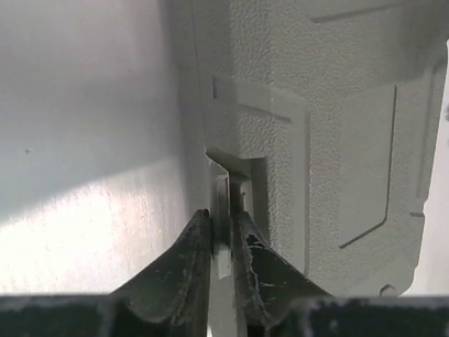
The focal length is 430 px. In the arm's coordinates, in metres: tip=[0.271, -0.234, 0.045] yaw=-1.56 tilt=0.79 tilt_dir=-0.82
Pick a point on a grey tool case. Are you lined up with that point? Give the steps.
Grey tool case: at (310, 11)
Going straight down, the gripper lands at: (170, 189)
Offset right in the picture: about 0.025 m
Offset up in the picture: about 0.070 m
Picture right, in the arm's axes = (cos(yaw), sin(yaw)) = (cos(-1.56), sin(-1.56)) = (0.011, -1.000)
Picture up, in the arm's axes = (-sin(yaw), cos(yaw)) = (1.000, 0.011)
Move = offset right * picture right + offset up * picture up = 0.025 * (0.011, -1.000) + 0.070 * (1.000, 0.011) = (0.070, -0.024) m
New position = tip + move = (0.271, -0.234) + (0.070, -0.024) = (0.341, -0.258) m
Distance to move = sqrt(0.070^2 + (-0.024)^2) = 0.074 m
Lined up (within 0.02 m)? 0.074 >= 0.02, so no
